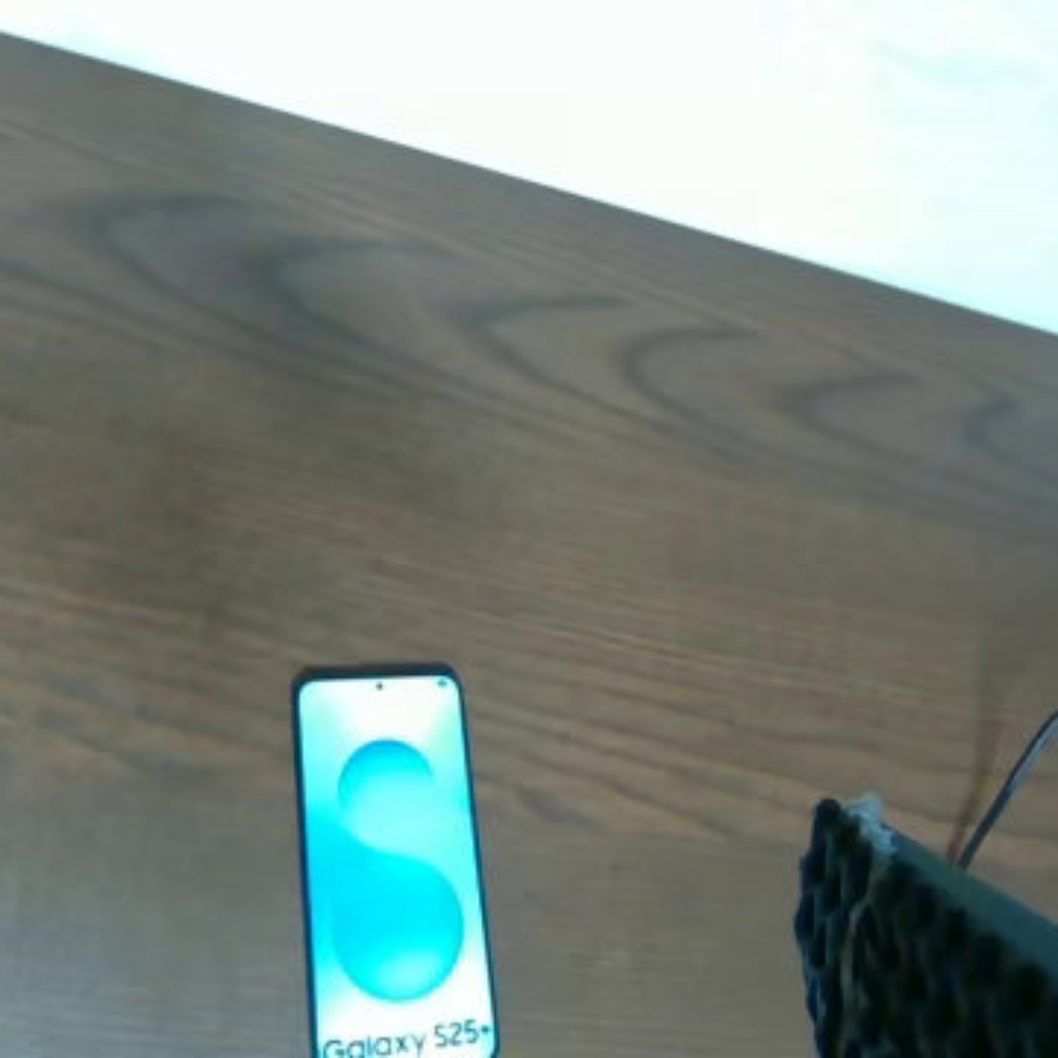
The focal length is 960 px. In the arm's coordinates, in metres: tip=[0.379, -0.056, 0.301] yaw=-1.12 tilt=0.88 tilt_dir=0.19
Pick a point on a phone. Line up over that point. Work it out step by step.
Phone: pixel (398, 953)
Spot straight below the gripper: (149, 904)
Gap right in the image ≈ 0.098 m
Gap up in the image ≈ -0.018 m
Image right, in the arm's axes = (cos(yaw), sin(yaw)) = (cos(-1.12), sin(-1.12)) = (0.436, -0.900)
Image up, in the arm's axes = (-sin(yaw), cos(yaw)) = (0.900, 0.436)
Move = gap right × image right + gap up × image up = 0.098 × (0.436, -0.900) + (-0.018) × (0.900, 0.436) = (0.027, -0.096) m
Target = tip + move = (0.379, -0.056) + (0.027, -0.096) = (0.406, -0.152) m
Length of the move = √(0.027² + (-0.096)²) = 0.100 m
Lined up already (within 0.02 m)? 0.100 ≥ 0.02, so no
